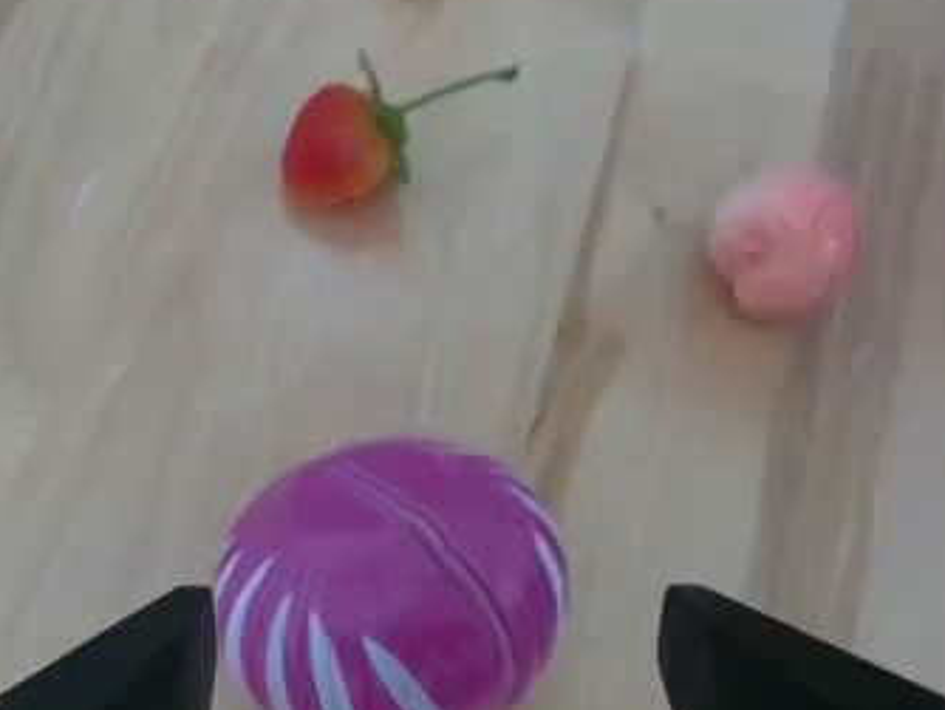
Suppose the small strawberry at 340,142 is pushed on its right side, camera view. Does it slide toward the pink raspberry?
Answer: No
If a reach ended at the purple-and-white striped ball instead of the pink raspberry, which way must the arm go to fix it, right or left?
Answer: Right
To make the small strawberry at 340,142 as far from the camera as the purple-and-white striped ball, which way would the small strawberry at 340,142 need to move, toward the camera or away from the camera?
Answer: Toward the camera
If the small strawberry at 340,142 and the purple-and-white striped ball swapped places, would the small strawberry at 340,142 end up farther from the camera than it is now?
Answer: No
